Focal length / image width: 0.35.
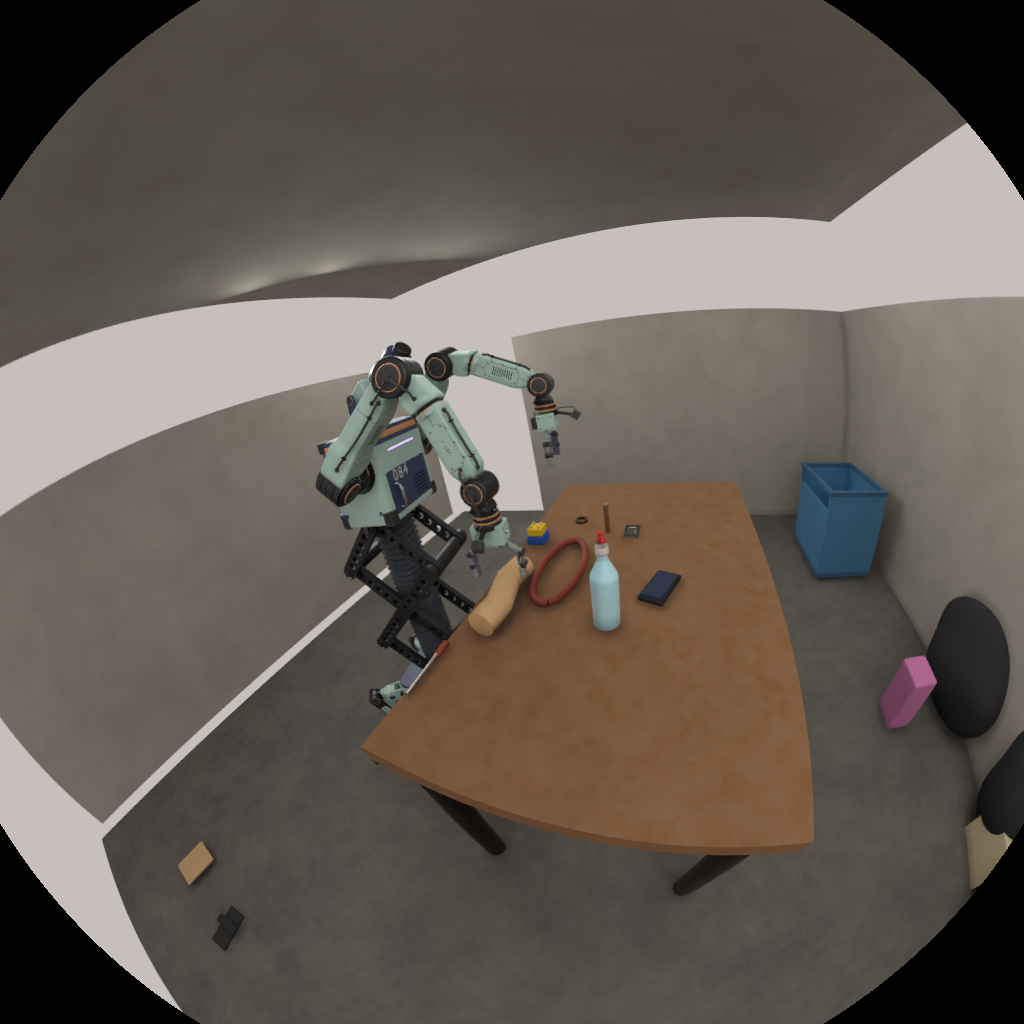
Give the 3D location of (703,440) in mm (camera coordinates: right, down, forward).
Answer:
(1491, -557, 2506)

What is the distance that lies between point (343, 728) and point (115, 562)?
153.0 centimetres

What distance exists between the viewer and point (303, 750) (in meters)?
1.29

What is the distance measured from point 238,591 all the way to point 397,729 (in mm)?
1922

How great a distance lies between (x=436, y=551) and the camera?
3.14 metres

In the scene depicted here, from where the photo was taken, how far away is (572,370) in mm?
2706

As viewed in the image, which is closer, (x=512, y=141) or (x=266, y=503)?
(x=512, y=141)

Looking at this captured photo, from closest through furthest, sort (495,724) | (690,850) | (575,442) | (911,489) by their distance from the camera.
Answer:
(690,850)
(495,724)
(911,489)
(575,442)

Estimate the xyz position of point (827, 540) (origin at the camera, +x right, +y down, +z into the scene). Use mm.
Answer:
(1839, 166, 1536)

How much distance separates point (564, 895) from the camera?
0.65 m

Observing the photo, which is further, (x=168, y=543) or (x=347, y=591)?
(x=347, y=591)

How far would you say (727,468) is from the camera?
8.222ft

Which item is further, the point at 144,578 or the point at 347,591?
the point at 347,591

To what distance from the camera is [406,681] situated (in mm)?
1345

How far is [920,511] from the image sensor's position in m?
1.03

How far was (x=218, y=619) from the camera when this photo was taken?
5.327 ft

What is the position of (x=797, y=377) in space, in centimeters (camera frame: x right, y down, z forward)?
(212.8, -100.2, 197.1)

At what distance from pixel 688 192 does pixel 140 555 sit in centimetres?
382.2

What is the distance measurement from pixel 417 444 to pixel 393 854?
1484mm

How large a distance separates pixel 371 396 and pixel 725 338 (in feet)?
8.32

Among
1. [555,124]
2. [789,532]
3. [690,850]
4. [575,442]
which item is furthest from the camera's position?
[575,442]

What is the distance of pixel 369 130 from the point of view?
27.01 inches

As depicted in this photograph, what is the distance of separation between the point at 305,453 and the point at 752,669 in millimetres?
2701
